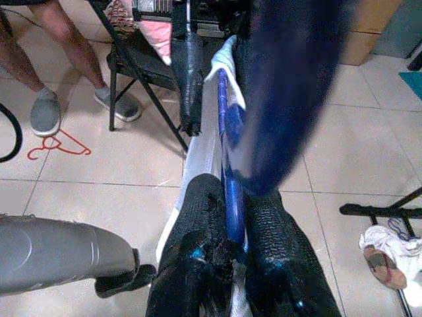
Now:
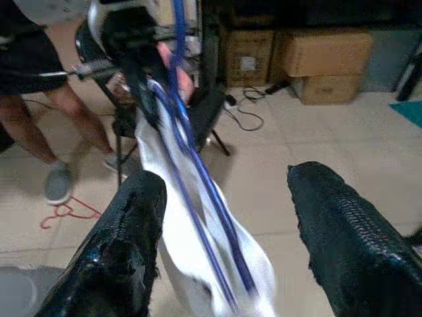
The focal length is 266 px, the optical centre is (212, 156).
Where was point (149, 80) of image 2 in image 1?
moved
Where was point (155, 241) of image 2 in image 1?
on the gripper
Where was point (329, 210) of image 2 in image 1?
on the gripper
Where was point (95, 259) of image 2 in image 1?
on the gripper
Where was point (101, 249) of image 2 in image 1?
on the gripper
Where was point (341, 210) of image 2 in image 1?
on the gripper
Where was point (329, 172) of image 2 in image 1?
on the gripper
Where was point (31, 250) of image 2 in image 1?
[19, 179]
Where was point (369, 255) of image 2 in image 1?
on the gripper
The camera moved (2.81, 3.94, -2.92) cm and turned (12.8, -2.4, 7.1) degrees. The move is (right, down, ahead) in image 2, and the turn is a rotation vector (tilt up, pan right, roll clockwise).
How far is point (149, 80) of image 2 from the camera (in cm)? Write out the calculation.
Match in image 1: it moved, so can't triangulate
Depth by eye ≈ 24.1 cm
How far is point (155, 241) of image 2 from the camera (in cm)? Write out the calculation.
Match in image 1: it moves with the camera, so can't triangulate
Depth by eye ≈ 7.7 cm
